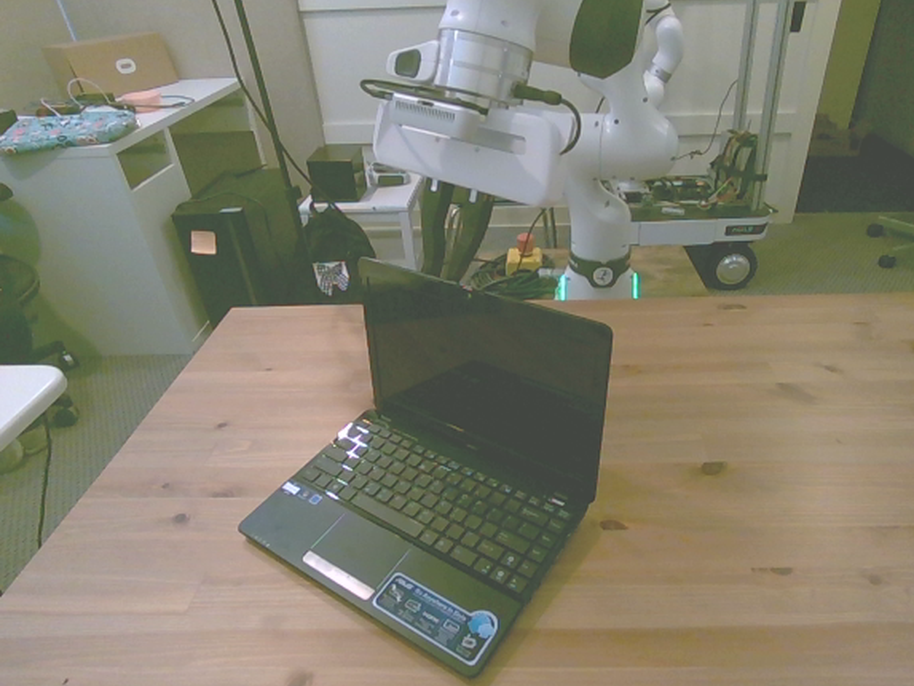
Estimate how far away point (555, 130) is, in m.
0.52
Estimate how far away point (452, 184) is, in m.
0.60
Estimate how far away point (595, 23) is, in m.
0.56
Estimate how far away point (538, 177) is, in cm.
52.9
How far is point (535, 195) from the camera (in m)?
0.53
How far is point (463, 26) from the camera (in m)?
0.51
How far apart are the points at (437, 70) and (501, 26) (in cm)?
6.5
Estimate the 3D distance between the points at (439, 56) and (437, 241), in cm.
16.7
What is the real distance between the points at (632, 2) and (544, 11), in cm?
8.0
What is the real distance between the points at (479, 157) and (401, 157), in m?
0.09
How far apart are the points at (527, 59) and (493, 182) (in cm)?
10.6
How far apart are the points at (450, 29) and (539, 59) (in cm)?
11.7
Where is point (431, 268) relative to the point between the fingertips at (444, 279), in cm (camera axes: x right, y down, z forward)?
-1.3, -1.1, 0.1
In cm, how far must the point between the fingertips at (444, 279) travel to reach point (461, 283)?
2.3
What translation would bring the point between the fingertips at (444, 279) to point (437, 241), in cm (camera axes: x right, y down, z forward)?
-0.6, -3.7, -0.5
